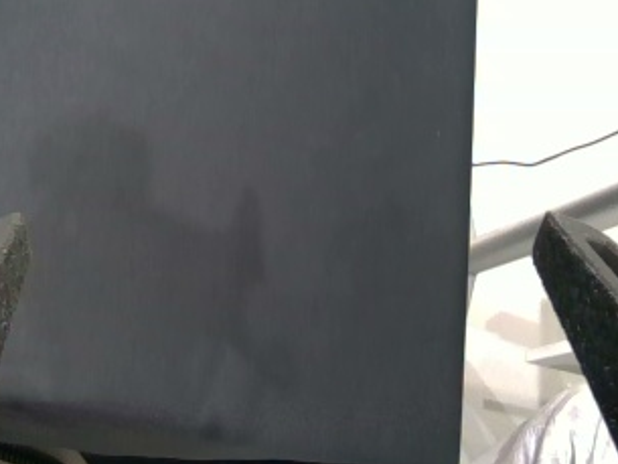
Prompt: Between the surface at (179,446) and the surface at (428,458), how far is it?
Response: Around 14.1 cm, point to point.

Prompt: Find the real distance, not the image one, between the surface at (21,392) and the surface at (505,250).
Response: They're about 82.3 cm apart.

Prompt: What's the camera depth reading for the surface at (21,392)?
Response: It's roughly 29.6 cm from the lens.

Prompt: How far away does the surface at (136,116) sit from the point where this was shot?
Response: Roughly 35.8 cm from the viewpoint.

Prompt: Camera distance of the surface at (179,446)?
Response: Roughly 33.9 cm from the viewpoint.

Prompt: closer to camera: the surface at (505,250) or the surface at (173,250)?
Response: I'd say the surface at (173,250).

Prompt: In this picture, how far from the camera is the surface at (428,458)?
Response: 37.7 cm.

